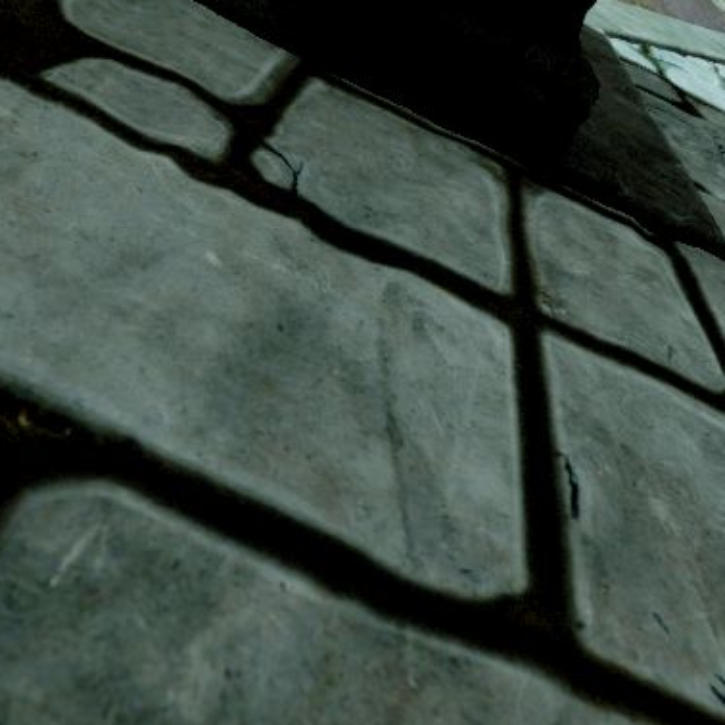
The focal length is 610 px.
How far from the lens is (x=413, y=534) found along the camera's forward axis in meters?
0.69

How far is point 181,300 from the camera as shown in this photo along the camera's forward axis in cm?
72

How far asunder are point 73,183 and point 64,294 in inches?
7.9

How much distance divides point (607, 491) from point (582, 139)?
120 cm

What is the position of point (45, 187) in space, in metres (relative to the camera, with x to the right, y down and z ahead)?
(-0.42, -0.23, 0.73)

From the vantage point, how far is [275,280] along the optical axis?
832 mm

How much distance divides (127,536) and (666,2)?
20390 mm

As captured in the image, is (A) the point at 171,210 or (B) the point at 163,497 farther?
(A) the point at 171,210

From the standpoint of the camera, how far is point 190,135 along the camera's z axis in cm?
98

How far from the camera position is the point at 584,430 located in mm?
925

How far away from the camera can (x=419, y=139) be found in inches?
53.6

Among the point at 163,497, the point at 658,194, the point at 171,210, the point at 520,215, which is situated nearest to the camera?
the point at 163,497

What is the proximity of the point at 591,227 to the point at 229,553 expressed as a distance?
1.18m

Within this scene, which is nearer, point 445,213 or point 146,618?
point 146,618

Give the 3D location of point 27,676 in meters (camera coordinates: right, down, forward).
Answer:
(-0.24, 0.22, 0.43)

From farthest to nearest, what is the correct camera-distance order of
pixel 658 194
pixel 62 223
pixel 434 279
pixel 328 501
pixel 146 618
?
pixel 658 194, pixel 434 279, pixel 62 223, pixel 328 501, pixel 146 618

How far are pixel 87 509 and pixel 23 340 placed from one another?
0.20 meters

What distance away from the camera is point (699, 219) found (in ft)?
5.49

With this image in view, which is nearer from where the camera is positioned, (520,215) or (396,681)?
(396,681)

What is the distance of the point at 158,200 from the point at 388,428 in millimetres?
456

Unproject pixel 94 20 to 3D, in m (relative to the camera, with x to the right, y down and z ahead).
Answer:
(-0.53, -0.69, 1.11)

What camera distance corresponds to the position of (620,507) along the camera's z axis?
0.88m

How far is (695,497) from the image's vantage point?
3.12 ft
